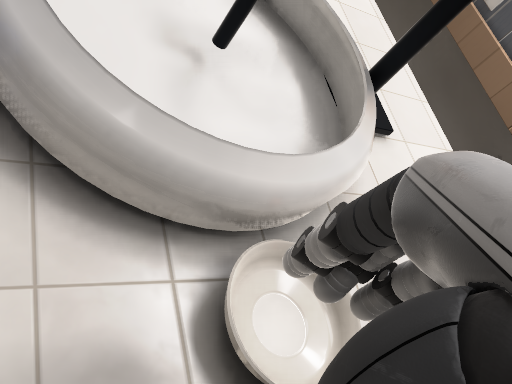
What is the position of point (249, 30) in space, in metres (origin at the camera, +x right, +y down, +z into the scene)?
(-0.008, -0.205, 0.606)

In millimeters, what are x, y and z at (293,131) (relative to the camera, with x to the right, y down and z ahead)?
(43, -69, 543)

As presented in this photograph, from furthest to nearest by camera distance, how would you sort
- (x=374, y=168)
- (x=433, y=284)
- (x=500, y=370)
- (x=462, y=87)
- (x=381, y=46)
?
(x=462, y=87), (x=381, y=46), (x=374, y=168), (x=433, y=284), (x=500, y=370)

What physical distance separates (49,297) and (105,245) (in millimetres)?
57

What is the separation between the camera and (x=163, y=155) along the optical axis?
341 millimetres

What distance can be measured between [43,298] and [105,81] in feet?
0.50

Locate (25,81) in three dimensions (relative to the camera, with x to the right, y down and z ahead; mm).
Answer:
(-158, -76, 329)

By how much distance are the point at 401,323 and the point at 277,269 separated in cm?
32.2

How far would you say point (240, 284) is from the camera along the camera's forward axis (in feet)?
1.29

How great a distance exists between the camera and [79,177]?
0.38 meters

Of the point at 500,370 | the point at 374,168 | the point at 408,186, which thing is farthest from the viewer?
the point at 374,168

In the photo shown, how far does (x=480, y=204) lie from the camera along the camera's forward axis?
11.7 cm

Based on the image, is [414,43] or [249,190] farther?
[414,43]

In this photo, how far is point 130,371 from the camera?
12.77 inches

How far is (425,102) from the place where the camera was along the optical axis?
0.80m

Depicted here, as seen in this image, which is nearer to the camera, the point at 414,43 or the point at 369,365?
the point at 369,365

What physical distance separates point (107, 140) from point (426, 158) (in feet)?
0.78

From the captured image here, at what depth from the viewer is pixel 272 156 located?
38.5 cm

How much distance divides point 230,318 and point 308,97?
0.34 metres

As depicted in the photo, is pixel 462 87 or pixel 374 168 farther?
pixel 462 87

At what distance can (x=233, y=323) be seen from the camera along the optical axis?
13.52 inches

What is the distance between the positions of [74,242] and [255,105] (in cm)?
26.0

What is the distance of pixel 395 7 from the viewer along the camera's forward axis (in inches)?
53.94
